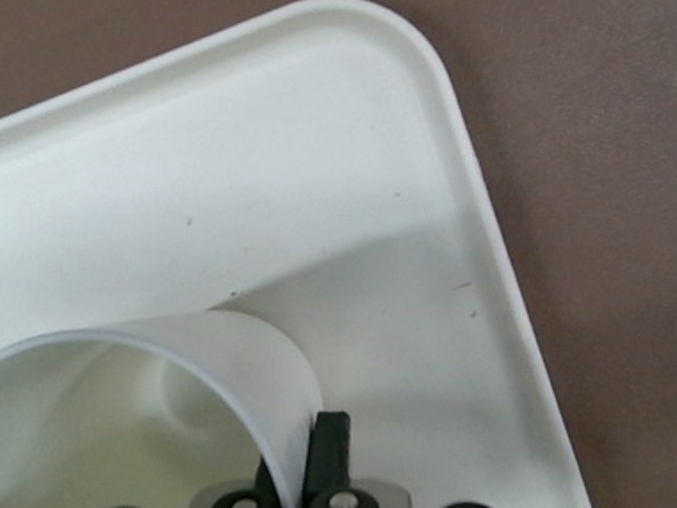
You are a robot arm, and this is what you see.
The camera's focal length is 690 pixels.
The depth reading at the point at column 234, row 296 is 200 millimetres.
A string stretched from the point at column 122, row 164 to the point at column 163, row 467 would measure 87 millimetres.
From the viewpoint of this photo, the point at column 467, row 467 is 194 millimetres away.
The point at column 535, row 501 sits 192 millimetres from the camera.
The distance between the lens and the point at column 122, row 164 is 202 millimetres.
